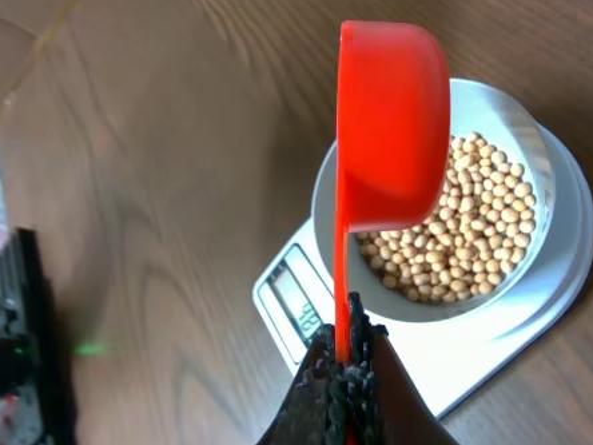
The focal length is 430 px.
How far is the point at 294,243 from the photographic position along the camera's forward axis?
31.6cm

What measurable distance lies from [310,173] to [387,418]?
301 millimetres

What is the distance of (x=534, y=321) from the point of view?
0.206 metres

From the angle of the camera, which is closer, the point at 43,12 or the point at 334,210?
the point at 334,210

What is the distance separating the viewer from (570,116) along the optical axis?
0.788 ft

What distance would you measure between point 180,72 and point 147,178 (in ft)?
0.420

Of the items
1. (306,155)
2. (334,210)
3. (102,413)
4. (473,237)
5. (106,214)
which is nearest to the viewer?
(473,237)

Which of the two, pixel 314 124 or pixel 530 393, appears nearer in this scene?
pixel 530 393

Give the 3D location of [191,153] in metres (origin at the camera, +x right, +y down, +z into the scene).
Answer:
(-0.107, -0.072, 0.458)

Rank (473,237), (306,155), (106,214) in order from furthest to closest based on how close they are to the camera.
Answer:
(106,214)
(306,155)
(473,237)

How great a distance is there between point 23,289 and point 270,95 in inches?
15.49

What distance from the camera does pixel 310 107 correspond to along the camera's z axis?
371 mm

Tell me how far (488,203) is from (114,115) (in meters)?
0.511

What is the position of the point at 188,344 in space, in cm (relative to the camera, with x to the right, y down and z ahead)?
(-9.3, 10.6, 39.1)

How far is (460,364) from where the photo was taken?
0.742ft

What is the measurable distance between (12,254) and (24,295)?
3.49 inches

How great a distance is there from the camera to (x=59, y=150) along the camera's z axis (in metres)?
0.653

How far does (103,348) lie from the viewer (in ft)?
1.530

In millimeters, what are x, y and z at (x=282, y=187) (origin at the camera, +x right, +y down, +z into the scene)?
(-11, -29, 368)

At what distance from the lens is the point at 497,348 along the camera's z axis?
216 millimetres

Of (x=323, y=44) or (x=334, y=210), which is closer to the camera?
(x=334, y=210)

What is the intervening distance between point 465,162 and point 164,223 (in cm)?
32.2

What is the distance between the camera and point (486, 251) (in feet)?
0.680
